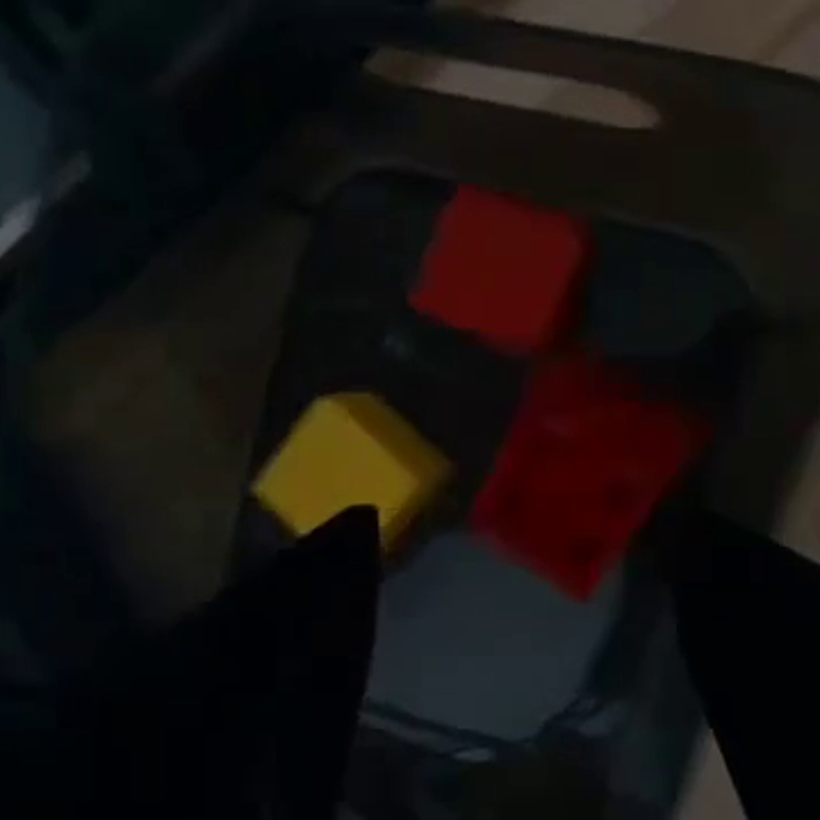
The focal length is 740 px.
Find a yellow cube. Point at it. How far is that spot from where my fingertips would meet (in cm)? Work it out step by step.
Where the fingertips would meet: pixel (531, 546), depth ≈ 11.0 cm
Yellow cube: pixel (349, 463), depth ≈ 16.2 cm
Ahead = object depth − fingertip depth = 16.2 − 11.0 = 5.2 cm
Right of the fingertips ≈ -3.5 cm
Down from the fingertips ≈ -0.9 cm
Straight-line distance = √(ahead² + right² + down²) = √(5.2² + (-3.5)² + (-0.9)²) = 6.3 cm
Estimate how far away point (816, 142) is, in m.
0.101
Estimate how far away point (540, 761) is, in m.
0.193
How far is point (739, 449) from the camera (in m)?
0.172
